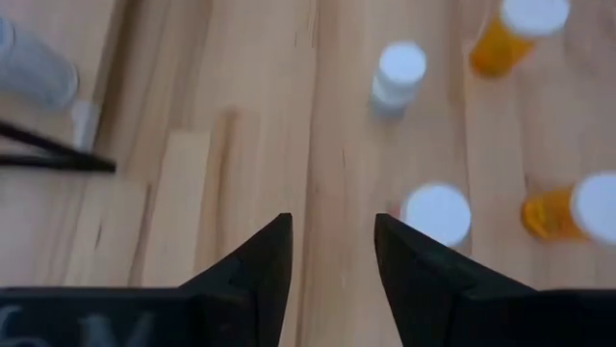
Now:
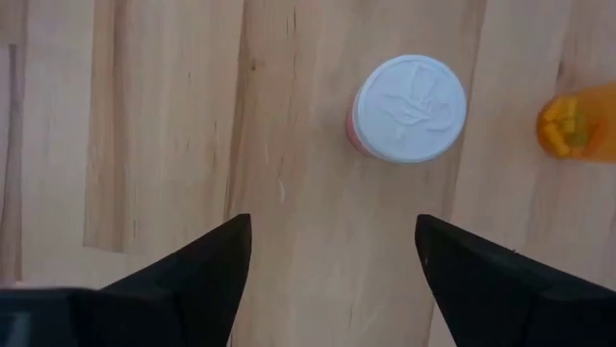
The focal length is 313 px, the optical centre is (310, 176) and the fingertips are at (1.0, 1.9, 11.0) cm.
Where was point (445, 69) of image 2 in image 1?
[454, 190]
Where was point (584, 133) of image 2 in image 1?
[554, 223]
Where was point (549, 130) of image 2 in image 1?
[530, 222]
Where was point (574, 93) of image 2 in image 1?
[539, 195]
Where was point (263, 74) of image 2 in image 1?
[323, 195]
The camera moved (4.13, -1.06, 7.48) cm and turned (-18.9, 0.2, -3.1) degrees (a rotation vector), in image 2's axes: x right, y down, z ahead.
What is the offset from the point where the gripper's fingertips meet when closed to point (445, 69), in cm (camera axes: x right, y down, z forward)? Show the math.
Same point in image 1: (454, 190)
Lens distortion: small
Without the rotation = (454, 190) rotated by (18.9, -0.2, 3.1) degrees = (460, 93)
Parallax in y = 93 - 69 = 24 px
Pixels from centre = 93 - 176 = -83 px
Depth = (focal length · move down - pixels from centre · move ahead) / parallax = (313 · (-1.06) - (-83) · 7.48) / 24 = (-331.78 - (-620.84)) / 24 = 289.06 / 24 = 12.0 cm
Right of the camera = (x - centre x) · depth / focal length = (445 - 310) · 12.0 / 313 = 5.2 cm
Down from the camera = (y - centre y) · depth / focal length = (69 - 176) · 12.0 / 313 = -4.1 cm
Offset = (right, down, depth) - fingertips = (5.2, -4.1, 12.0) - (1.0, 1.9, 11.0) = (4.2, -6.0, 1.0) cm
Between the fingers? no
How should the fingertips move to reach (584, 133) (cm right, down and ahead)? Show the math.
Same point in image 1: (554, 223)
Lens distortion: small
Without the rotation = (554, 223) rotated by (18.9, -0.2, 3.1) degrees = (552, 132)
Parallax in x = 552 - 584 = -32 px
Pixels from centre = 552 - 310 = 242 px
Depth = (focal length · move right - pixels from centre · move ahead) / parallax = (313 · 4.13 - 242 · 7.48) / (-32) = (1292.69 - 1810.16) / (-32) = -517.47 / (-32) = 16.2 cm
Right of the camera ≈ 14.4 cm
Down from the camera ≈ -2.3 cm
Offset = (right, down, depth) - fingertips = (14.4, -2.3, 16.2) - (1.0, 1.9, 11.0) = (13.4, -4.2, 5.2) cm
Between the fingers? no
